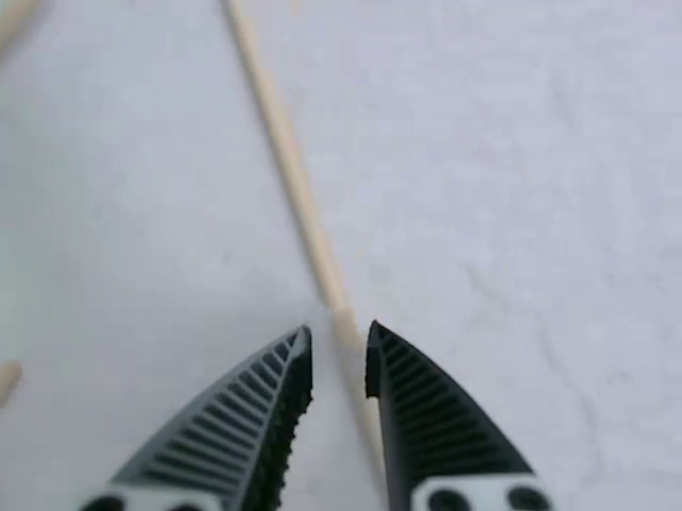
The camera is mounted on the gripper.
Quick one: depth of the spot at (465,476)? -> 3.2 in or so.
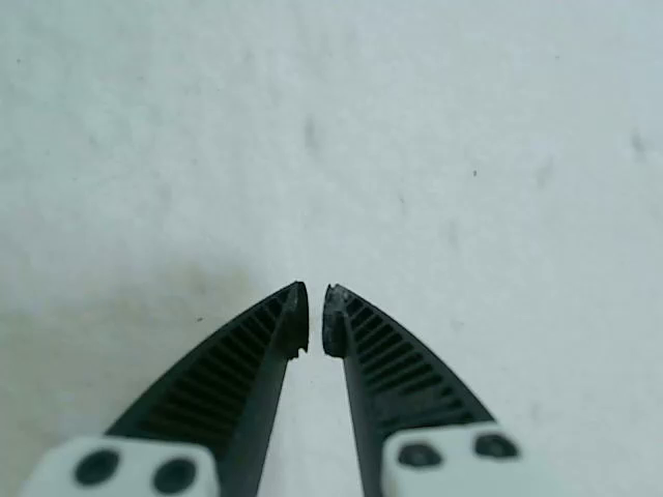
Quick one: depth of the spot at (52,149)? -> 5.3 in or so.
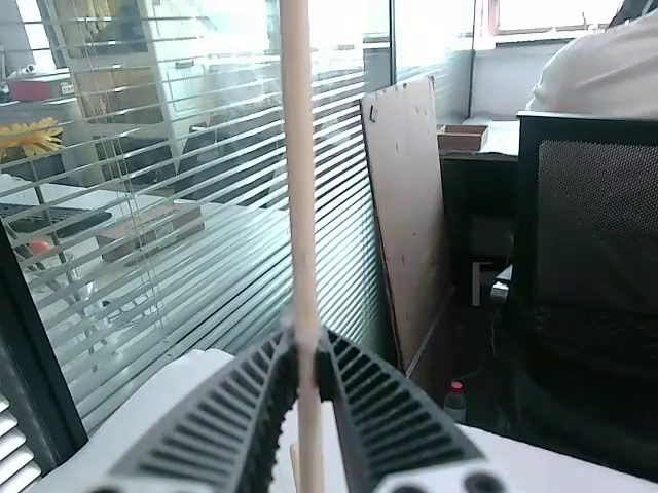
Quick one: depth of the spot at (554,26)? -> 66.2 in or so.
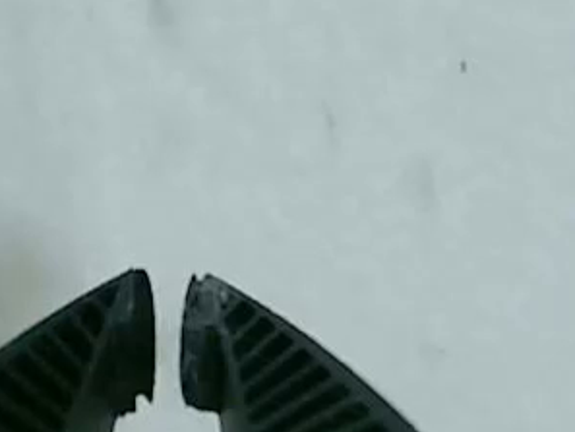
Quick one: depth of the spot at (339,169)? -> 6.8 in or so.
